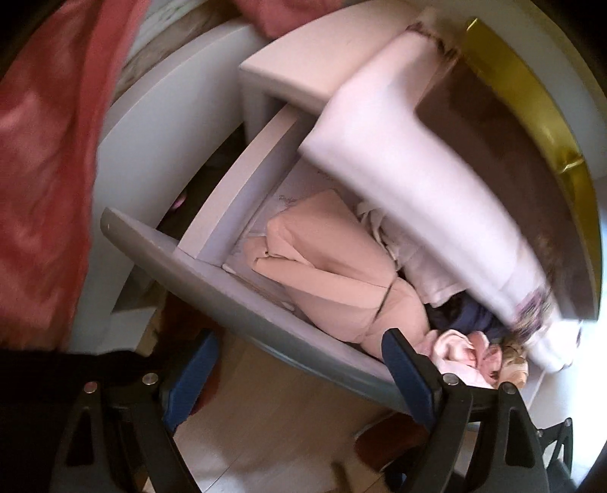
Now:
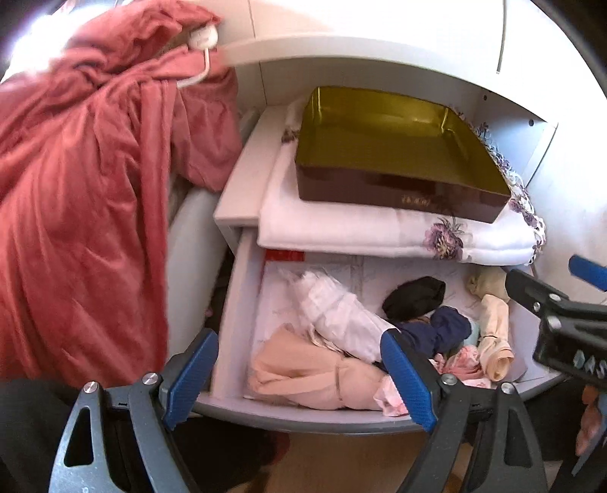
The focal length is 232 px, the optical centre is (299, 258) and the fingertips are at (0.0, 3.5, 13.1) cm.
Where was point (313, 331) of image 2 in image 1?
[380, 220]
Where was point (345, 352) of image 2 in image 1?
[401, 271]
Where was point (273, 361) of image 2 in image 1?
[304, 232]
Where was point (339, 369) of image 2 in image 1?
[391, 290]
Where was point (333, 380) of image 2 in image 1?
[377, 301]
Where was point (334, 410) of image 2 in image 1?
[343, 343]
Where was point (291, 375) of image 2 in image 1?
[317, 265]
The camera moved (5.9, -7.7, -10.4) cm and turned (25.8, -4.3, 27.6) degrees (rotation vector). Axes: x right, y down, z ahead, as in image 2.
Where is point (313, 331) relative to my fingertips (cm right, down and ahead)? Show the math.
Match in image 1: (380, 220)
Lens distortion: small
Corrected for the turn = (380, 220) rotated by (-25.8, 4.3, -27.6) degrees = (396, 284)
Disparity in x = 396 - 313 = 83 px
Pixels from centre = 396 - 299 = 97 px
Depth = (focal length * move right - pixels from centre * move ahead) / disparity = (232 * 5.9 - 97 * (-10.4)) / 83 = (1368.8 - (-1008.8)) / 83 = 2377.6 / 83 = 28.6 cm
Right of the camera ≈ 1.8 cm
Down from the camera ≈ 9.4 cm
Offset = (right, down, depth) - fingertips = (1.8, 9.4, 28.6) - (0.0, 3.5, 13.1) = (1.8, 5.9, 15.5) cm
Would the fingertips close on that exact spot? no
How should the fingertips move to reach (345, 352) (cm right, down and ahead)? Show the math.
Match in image 1: (401, 271)
Lens distortion: small
Corrected for the turn = (401, 271) rotated by (-25.8, 4.3, -27.6) degrees = (452, 321)
Disparity in x = 452 - 345 = 107 px
Pixels from centre = 452 - 299 = 153 px
Depth = (focal length * move right - pixels from centre * move ahead) / disparity = (232 * 5.9 - 153 * (-10.4)) / 107 = (1368.8 - (-1591.2)) / 107 = 2960 / 107 = 27.7 cm
Right of the camera ≈ 5.8 cm
Down from the camera ≈ 12.2 cm
Offset = (right, down, depth) - fingertips = (5.8, 12.2, 27.7) - (0.0, 3.5, 13.1) = (5.8, 8.7, 14.6) cm
Would the fingertips close on that exact spot? no
